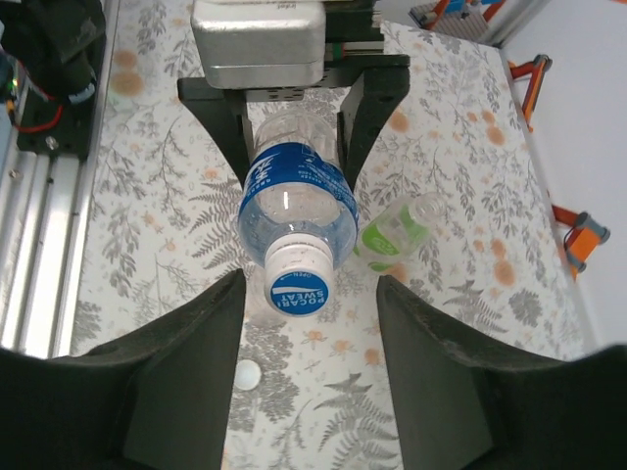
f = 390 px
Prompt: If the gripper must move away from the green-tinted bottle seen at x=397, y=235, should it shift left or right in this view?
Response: left

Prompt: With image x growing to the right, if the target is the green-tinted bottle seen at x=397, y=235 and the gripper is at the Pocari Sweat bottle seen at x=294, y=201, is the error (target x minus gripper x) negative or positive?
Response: positive

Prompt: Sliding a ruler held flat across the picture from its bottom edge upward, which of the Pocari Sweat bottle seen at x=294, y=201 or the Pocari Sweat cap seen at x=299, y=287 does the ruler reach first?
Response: the Pocari Sweat cap

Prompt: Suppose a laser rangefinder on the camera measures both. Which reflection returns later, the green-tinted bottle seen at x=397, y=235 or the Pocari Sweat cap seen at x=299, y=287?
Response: the green-tinted bottle

